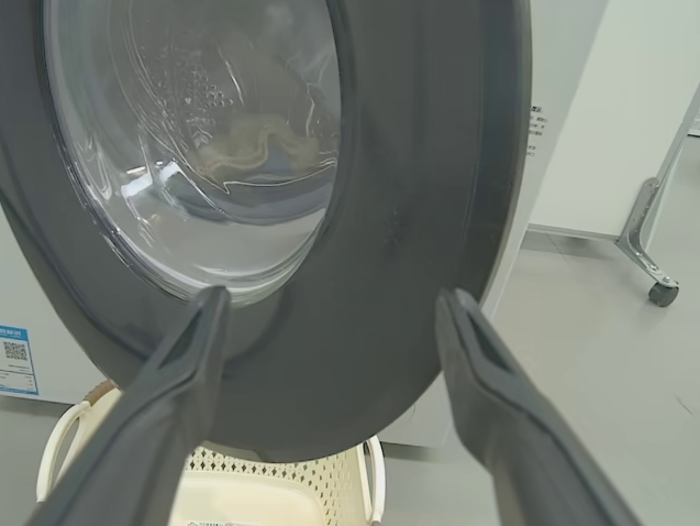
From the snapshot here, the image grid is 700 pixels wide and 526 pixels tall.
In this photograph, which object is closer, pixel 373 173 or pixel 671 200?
pixel 373 173

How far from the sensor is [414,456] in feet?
2.383

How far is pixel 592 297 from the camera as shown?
3.930 ft

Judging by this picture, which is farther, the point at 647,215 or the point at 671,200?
the point at 671,200

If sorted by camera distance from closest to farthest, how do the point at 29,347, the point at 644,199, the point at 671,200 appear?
1. the point at 29,347
2. the point at 644,199
3. the point at 671,200

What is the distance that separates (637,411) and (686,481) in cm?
13.2

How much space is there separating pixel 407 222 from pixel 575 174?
3.748ft

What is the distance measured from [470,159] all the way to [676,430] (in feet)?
2.843

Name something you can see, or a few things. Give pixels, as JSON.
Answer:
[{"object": "door", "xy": [287, 128]}]

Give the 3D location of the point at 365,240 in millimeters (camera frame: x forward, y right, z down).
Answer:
(239, 7, -10)

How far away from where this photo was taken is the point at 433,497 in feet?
2.228

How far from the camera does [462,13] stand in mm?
182

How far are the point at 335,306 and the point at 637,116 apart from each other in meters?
1.165

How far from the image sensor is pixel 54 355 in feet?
2.017

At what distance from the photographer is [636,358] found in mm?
1024

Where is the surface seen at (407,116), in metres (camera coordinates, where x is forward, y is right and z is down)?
(0.209, 0.022, -0.058)

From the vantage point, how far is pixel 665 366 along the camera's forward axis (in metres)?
1.016

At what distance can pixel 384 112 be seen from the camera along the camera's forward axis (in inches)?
8.48
